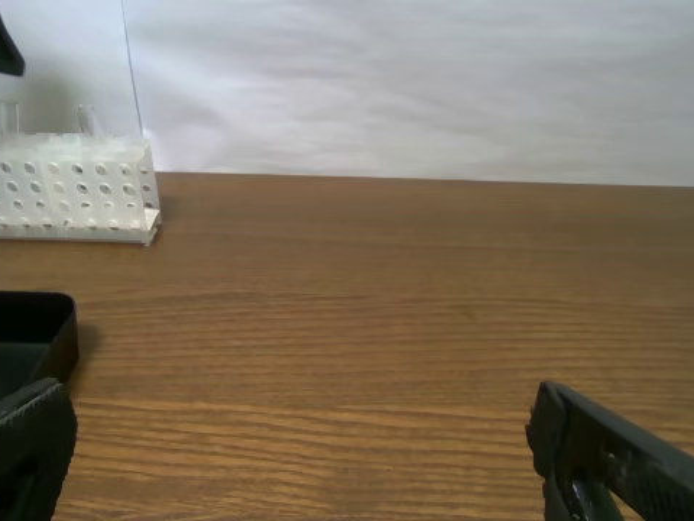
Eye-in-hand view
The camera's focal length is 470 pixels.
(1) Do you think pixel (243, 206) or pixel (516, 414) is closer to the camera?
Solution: pixel (516, 414)
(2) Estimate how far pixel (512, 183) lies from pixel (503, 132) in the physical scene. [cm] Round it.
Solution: 7 centimeters
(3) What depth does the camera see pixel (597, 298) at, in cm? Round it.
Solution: 43 centimeters
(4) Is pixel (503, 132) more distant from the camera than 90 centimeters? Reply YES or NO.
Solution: NO
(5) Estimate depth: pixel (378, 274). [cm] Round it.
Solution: 44 centimeters
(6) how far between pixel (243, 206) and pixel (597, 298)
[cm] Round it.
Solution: 37 centimeters
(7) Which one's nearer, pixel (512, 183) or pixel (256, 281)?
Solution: pixel (256, 281)
